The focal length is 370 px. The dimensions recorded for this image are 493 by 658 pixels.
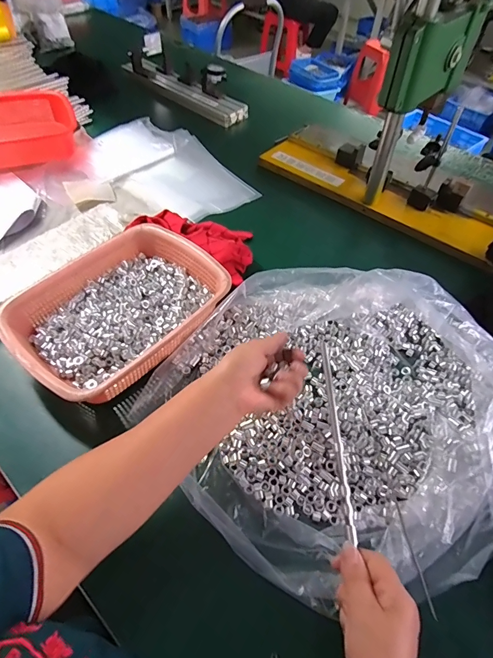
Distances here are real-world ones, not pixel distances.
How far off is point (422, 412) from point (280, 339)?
0.22 m

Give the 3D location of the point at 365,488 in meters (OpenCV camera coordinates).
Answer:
(0.143, 0.191, 0.449)

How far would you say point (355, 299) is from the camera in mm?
591

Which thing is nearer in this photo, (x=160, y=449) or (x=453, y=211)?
(x=160, y=449)

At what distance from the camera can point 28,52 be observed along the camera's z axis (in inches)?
40.52

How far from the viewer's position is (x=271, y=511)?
43.0 cm

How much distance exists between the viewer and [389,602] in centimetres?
31.8

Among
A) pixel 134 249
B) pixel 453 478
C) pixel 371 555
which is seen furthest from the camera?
pixel 134 249

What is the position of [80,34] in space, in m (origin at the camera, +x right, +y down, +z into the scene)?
(-0.697, -1.234, 1.565)

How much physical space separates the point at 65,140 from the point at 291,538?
90.7 cm

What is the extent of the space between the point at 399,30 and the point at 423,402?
0.54 m

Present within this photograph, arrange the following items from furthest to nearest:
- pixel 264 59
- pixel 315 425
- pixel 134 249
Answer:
pixel 264 59, pixel 134 249, pixel 315 425

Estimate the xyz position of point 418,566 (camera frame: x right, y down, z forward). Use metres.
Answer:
(0.177, 0.244, 0.384)

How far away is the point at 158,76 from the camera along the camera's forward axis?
1144mm

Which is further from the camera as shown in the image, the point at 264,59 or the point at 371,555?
the point at 264,59

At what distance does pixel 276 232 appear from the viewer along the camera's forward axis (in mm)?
1033

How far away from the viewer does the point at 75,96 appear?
3.354 ft

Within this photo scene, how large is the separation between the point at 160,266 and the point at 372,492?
463 mm

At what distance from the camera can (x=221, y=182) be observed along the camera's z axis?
86.4 centimetres

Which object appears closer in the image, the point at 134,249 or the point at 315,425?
the point at 315,425

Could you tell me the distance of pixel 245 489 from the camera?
17.51 inches

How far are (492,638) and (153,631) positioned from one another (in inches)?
13.02

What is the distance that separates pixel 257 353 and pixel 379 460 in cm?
20.9
